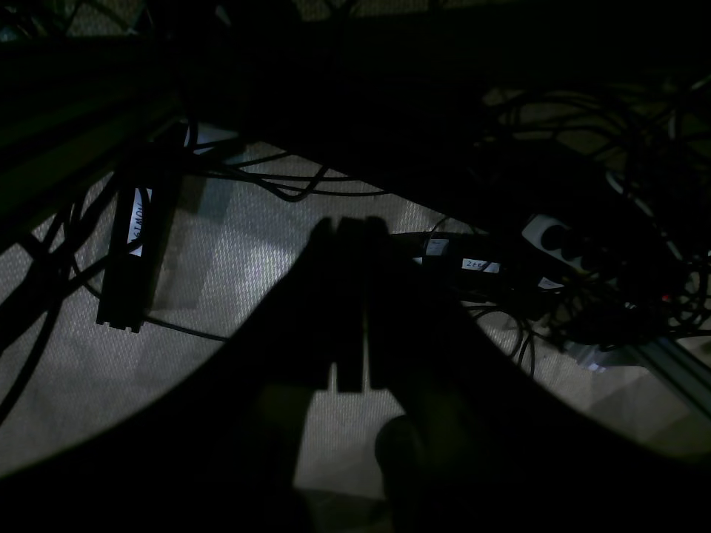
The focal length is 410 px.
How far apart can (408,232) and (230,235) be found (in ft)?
0.846

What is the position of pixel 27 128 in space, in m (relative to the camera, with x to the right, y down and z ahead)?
(-0.132, -0.056, 0.170)

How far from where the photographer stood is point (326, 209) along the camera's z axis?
0.585m

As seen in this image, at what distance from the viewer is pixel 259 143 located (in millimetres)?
523

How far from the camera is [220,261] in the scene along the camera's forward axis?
0.591 meters

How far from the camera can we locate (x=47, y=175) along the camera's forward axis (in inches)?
7.27

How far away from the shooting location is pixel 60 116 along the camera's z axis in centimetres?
18.8

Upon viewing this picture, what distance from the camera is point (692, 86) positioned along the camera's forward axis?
626 mm

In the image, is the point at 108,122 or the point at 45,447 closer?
the point at 108,122

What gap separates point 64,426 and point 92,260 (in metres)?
0.288

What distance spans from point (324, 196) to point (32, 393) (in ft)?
1.618

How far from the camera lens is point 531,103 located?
62.2 centimetres

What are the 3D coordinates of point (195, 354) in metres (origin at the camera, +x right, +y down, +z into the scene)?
(-0.236, 0.132, 0.618)

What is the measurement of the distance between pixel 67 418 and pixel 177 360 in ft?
0.601

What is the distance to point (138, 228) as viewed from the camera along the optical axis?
492 mm

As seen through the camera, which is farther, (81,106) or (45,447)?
(45,447)

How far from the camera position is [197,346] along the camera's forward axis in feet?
2.012

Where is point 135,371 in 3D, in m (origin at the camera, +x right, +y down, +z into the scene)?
(-0.318, 0.153, 0.606)

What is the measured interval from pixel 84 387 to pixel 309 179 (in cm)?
44.0

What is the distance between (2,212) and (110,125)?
3.57 inches
